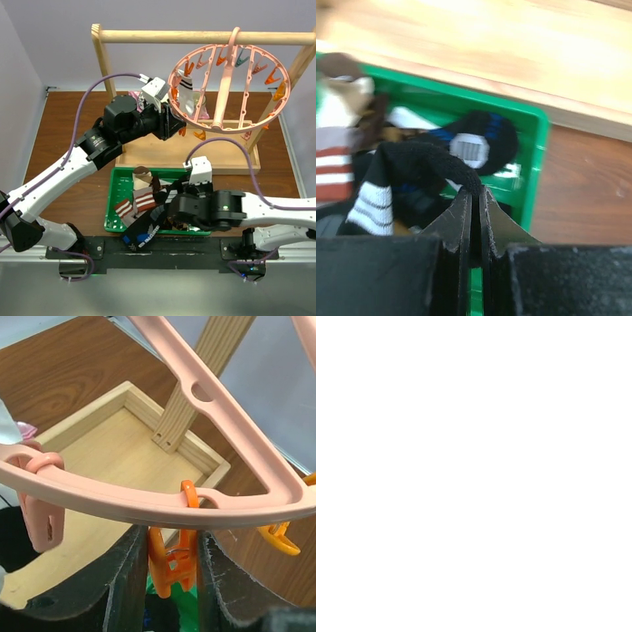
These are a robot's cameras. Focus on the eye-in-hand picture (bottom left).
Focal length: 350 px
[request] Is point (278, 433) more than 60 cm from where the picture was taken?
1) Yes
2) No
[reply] 1
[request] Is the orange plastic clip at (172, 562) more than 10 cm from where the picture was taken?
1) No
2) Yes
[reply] 2
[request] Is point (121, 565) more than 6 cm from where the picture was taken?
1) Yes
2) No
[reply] 1
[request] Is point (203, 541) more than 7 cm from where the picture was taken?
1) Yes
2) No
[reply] 1
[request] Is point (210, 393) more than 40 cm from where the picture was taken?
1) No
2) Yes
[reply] 1
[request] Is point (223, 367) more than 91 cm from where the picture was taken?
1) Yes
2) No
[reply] 2
